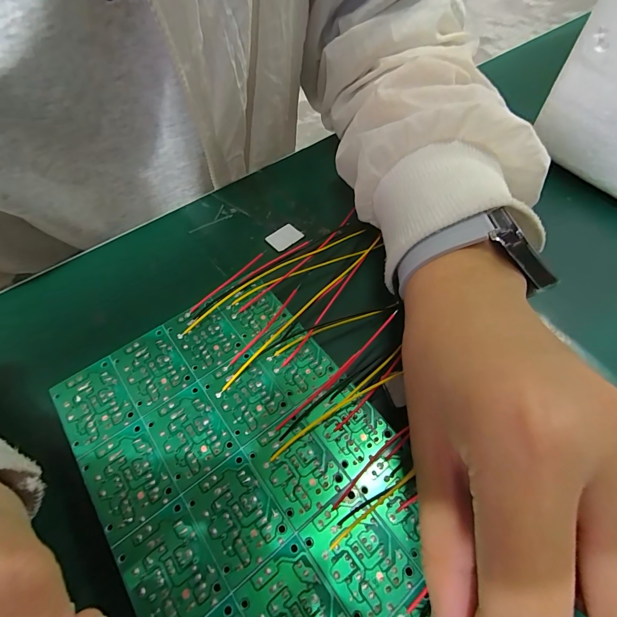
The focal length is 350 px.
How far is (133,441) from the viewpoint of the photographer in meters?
0.136

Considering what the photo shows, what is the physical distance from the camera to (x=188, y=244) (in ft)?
0.697

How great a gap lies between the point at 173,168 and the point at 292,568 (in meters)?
0.232

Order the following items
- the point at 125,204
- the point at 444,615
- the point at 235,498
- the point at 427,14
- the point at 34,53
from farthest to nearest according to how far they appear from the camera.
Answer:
the point at 125,204, the point at 427,14, the point at 34,53, the point at 235,498, the point at 444,615

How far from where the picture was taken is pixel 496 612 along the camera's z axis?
7.3 cm

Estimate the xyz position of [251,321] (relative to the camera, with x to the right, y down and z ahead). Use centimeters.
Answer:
(-2.7, 0.6, 16.6)

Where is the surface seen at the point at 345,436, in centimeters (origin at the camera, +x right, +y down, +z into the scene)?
(1.4, 5.0, 13.7)

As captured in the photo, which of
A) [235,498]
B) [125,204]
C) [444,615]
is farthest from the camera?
[125,204]

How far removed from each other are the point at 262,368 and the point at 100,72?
0.179 meters

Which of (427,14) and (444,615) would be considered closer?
(444,615)

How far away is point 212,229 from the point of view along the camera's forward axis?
0.724 ft

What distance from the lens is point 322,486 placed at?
0.418 feet

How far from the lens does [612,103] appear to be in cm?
20.0

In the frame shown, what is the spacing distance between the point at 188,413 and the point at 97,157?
0.172m

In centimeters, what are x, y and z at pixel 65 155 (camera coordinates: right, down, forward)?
(-14.2, -8.9, 20.4)

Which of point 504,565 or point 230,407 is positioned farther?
point 230,407

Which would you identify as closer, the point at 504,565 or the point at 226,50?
the point at 504,565

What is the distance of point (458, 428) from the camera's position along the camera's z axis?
0.093 meters

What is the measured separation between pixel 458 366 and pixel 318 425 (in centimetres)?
6.3

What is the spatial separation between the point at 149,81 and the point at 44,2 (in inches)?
2.19

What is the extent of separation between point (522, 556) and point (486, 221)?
0.113 m

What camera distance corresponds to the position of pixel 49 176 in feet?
0.652

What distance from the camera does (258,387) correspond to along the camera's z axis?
0.148 metres
